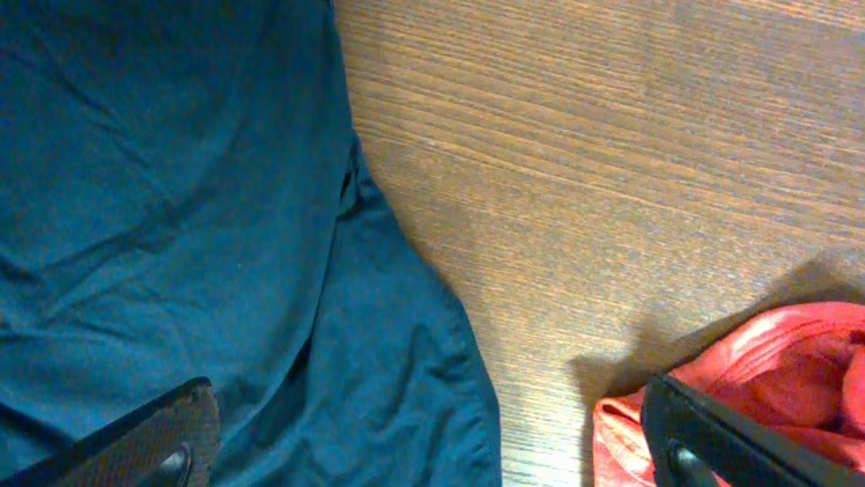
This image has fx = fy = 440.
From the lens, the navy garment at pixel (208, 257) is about 20.7 cm away.
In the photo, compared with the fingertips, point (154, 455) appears lower.
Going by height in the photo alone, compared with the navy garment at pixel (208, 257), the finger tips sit lower.
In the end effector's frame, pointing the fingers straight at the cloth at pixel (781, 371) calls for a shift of 17.3 cm right and 7.9 cm down.
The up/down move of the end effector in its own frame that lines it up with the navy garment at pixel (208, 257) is 2.5 cm down.
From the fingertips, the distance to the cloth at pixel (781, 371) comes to 21.3 cm.
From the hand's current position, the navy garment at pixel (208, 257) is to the left.
